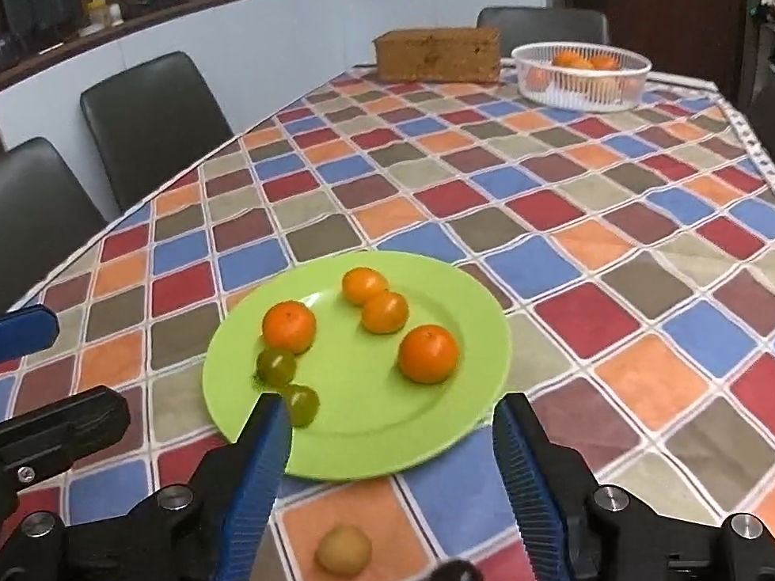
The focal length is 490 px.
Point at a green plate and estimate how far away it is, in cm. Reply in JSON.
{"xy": [464, 409], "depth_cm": 28.3}
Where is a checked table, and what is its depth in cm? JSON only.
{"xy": [661, 281], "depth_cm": 38.2}
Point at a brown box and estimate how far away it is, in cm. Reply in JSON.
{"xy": [438, 53], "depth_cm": 90.2}
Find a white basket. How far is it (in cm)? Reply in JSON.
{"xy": [581, 74], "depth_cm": 67.6}
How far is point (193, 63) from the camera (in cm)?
115.3
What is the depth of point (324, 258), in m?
0.425
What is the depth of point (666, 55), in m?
1.892
